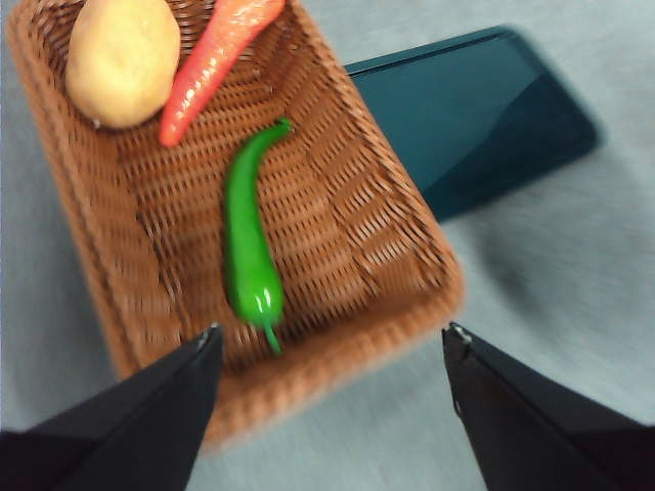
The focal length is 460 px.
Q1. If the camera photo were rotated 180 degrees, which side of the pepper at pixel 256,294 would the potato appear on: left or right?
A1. right

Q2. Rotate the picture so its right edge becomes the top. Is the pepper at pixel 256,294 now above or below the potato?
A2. above

